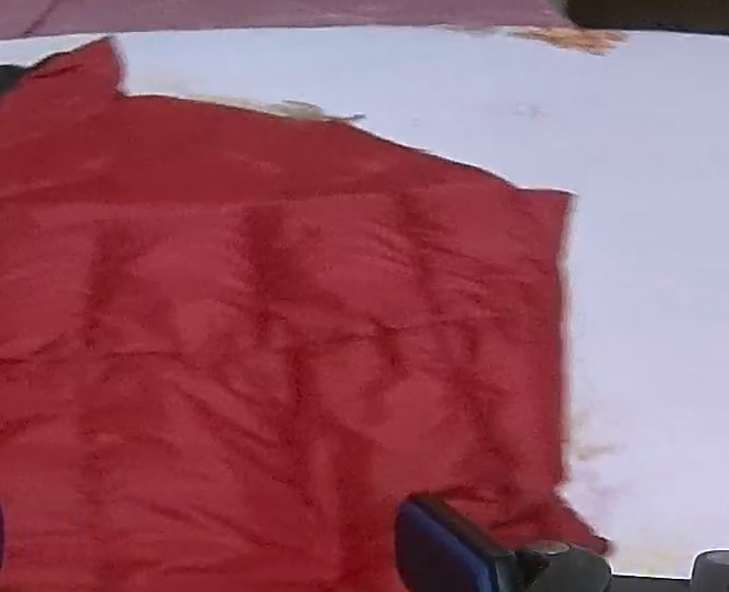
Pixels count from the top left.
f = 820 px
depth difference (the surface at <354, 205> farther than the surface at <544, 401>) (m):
0.063
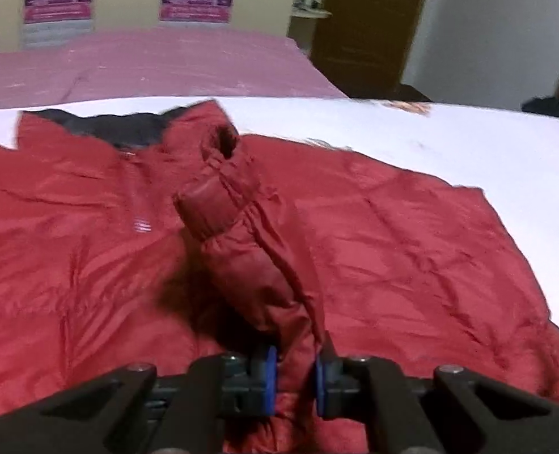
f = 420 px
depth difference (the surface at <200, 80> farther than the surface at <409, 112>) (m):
0.695
